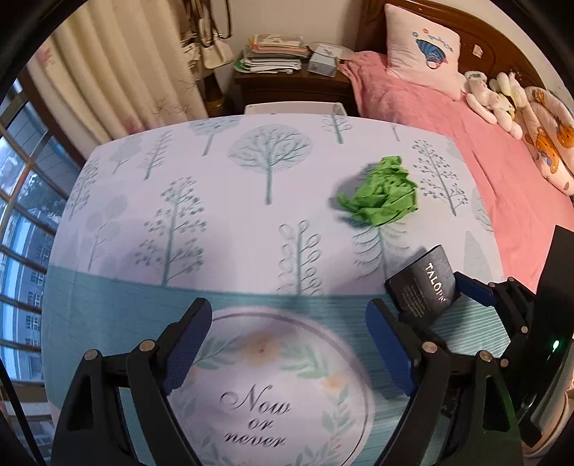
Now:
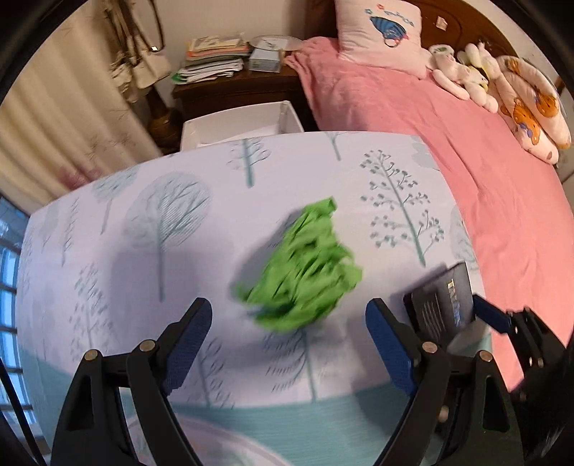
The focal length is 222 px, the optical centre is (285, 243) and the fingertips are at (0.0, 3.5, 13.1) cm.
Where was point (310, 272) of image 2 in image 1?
[395, 183]
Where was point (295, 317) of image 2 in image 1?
[385, 211]
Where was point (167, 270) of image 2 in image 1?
[274, 184]
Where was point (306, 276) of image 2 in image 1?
[394, 185]
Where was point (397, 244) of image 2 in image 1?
[437, 197]
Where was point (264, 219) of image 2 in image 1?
[351, 164]
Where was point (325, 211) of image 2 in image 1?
[395, 162]
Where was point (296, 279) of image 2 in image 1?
[388, 185]
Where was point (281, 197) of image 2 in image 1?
[361, 153]
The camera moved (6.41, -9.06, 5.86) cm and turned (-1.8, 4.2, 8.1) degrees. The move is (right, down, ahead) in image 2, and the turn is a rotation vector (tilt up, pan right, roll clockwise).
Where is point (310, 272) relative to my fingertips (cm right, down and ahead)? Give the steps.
Same point in image 1: (395, 183)
Lens distortion: too large to triangulate
Estimated depth ≈ 12.8 cm
Right of the camera = (x - centre x) · depth / focal length = (310 - 285) · 12.8 / 222 = 1.4 cm
Down from the camera = (y - centre y) · depth / focal length = (272 - 243) · 12.8 / 222 = 1.7 cm
From the fingertips = (right, down, depth) - fingertips = (1.4, 1.7, 12.8) - (0.0, 3.5, 13.1) = (1.4, -1.8, -0.3) cm
If I closed now, would that point be between the fingertips? no
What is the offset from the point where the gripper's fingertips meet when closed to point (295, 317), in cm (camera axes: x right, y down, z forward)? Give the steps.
Same point in image 1: (385, 211)
Lens distortion: too large to triangulate
Estimated depth ≈ 12.8 cm
Right of the camera ≈ 0.6 cm
Down from the camera ≈ 4.5 cm
From the fingertips = (right, down, depth) - fingertips = (0.6, 4.5, 12.8) - (0.0, 3.5, 13.1) = (0.6, 1.0, -0.3) cm
If I closed now, would that point be between the fingertips? yes
